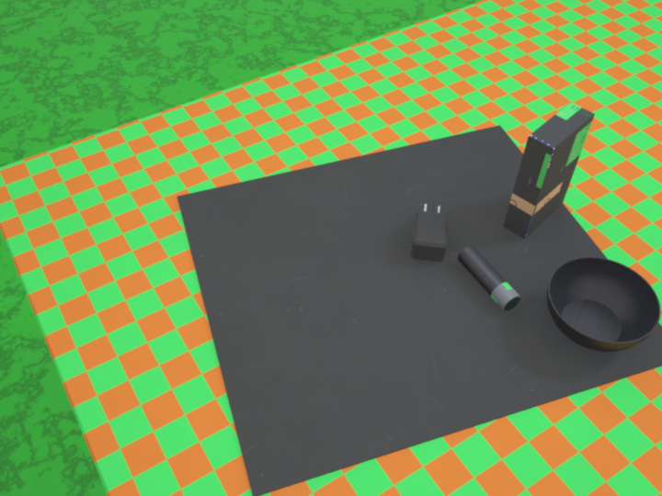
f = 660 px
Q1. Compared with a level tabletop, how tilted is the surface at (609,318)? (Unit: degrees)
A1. 0

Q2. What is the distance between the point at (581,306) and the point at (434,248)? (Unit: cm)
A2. 13.3

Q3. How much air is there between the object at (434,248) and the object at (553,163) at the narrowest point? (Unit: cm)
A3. 5.5

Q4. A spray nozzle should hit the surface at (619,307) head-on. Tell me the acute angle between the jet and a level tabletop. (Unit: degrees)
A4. 46

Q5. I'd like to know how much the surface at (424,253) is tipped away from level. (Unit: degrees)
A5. 90

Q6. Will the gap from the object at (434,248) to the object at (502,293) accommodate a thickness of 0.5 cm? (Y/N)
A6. Y

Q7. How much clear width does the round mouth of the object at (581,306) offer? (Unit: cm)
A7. 8.4

